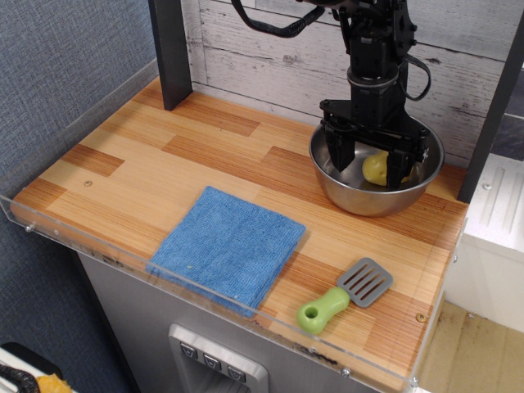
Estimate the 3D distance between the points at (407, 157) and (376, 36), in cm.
10.6
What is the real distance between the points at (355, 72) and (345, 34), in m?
0.03
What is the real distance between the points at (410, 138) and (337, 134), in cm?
6.4
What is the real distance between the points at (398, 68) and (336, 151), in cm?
9.7
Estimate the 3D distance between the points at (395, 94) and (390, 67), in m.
0.03
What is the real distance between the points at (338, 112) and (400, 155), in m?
0.07
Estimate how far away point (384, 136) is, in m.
0.43
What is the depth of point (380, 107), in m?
0.40
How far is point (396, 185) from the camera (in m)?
0.44
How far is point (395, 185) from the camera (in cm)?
44.4
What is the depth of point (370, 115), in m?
0.41
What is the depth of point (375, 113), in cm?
40.7
